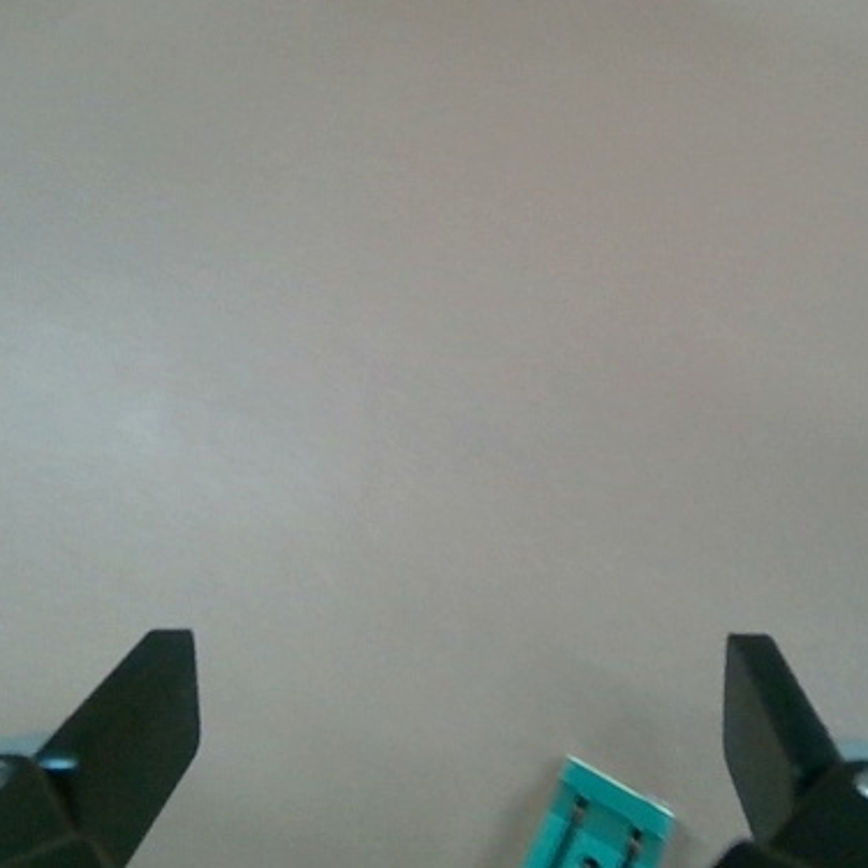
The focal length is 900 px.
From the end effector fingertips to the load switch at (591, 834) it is 18 centimeters.
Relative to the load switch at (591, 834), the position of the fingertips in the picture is higher.
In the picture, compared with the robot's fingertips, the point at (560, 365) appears higher.
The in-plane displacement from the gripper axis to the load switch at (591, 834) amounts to 4 centimeters to the right and 12 centimeters down.
